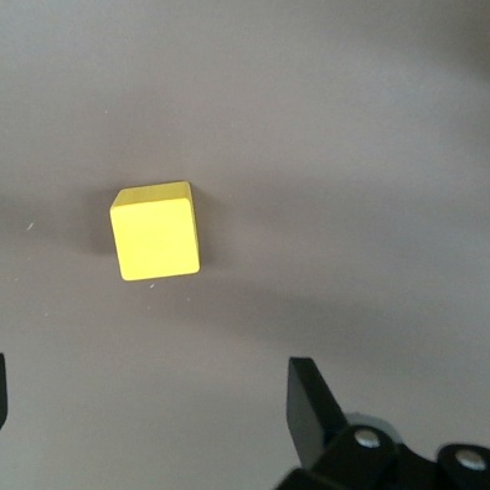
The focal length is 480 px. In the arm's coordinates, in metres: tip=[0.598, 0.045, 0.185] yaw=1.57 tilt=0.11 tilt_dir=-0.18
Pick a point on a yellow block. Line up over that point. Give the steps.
Yellow block: at (153, 223)
Spot straight below the gripper: (167, 242)
Error right in the image ≈ -0.009 m
Error up in the image ≈ 0.012 m
Image right, in the arm's axes = (cos(yaw), sin(yaw)) = (cos(1.57), sin(1.57)) = (0.001, 1.000)
Image up, in the arm's axes = (-sin(yaw), cos(yaw)) = (-1.000, 0.001)
Move = error right * image right + error up * image up = -0.009 * (0.001, 1.000) + 0.012 * (-1.000, 0.001) = (-0.012, -0.009) m
Goal = tip + move = (0.598, 0.045) + (-0.012, -0.009) = (0.586, 0.036) m
Length of the move = sqrt((-0.012)^2 + (-0.009)^2) = 0.015 m
Lined up to begin with (within 0.02 m)? 0.015 < 0.02, so yes
